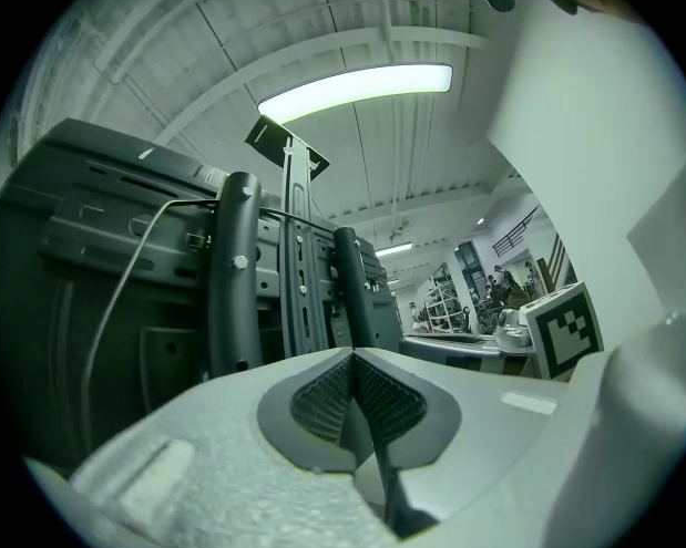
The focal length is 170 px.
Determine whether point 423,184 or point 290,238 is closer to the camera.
point 290,238
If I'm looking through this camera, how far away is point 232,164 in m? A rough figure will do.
1.2 meters
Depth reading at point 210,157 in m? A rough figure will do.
1.1 meters
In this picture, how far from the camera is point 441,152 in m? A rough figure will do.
1.4 meters
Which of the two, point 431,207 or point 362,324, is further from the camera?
point 431,207
